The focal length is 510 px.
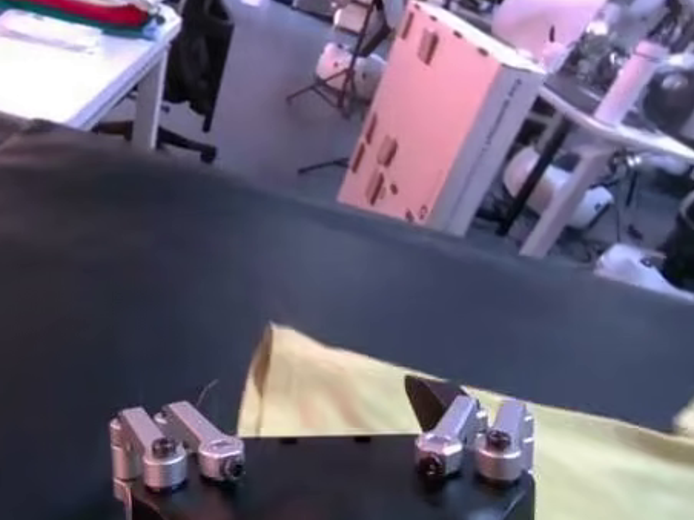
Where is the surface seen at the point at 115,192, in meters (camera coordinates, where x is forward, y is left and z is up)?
(0.399, 0.191, 0.056)

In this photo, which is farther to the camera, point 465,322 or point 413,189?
point 413,189

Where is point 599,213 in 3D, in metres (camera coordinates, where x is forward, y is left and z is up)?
(2.872, -1.357, 0.247)

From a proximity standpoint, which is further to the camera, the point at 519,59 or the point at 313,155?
the point at 313,155

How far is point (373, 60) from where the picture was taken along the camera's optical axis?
3699mm

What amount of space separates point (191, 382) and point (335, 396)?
0.290 feet

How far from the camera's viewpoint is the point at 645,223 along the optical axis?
3517 mm

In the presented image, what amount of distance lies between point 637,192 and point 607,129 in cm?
309.7

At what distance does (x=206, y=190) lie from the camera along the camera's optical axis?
447mm

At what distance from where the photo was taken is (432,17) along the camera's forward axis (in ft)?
4.603

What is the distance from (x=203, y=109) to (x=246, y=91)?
1438mm

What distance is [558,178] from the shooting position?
2800 millimetres

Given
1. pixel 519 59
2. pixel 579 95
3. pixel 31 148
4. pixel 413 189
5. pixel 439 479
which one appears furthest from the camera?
pixel 579 95

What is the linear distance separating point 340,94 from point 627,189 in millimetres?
2197

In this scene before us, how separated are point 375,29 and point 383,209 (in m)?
2.652

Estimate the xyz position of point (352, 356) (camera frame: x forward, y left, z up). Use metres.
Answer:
(0.345, -0.003, -0.066)

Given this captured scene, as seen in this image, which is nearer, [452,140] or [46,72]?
[46,72]

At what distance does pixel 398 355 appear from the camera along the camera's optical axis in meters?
0.364

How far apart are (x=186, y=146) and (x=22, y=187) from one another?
1.810 m

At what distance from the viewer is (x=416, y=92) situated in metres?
1.426

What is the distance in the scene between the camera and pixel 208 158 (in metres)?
2.152

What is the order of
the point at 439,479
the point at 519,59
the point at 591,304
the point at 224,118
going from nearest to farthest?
1. the point at 439,479
2. the point at 591,304
3. the point at 519,59
4. the point at 224,118

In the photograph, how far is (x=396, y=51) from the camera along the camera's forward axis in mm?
1611
